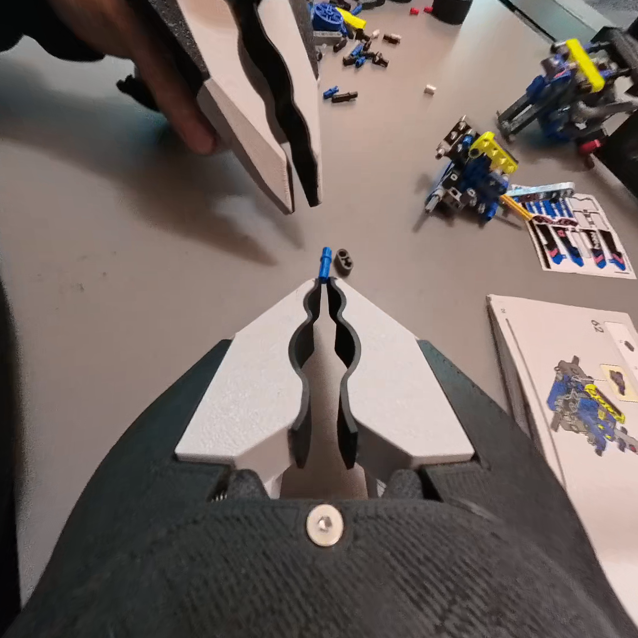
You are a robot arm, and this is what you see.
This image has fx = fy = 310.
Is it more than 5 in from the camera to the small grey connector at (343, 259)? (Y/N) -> Y
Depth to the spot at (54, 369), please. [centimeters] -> 14.8 cm
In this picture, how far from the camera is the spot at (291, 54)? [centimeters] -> 15.3 cm
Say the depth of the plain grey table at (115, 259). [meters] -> 0.175 m
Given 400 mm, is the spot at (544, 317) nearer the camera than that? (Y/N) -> Y
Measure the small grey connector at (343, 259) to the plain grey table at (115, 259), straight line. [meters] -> 0.129 m
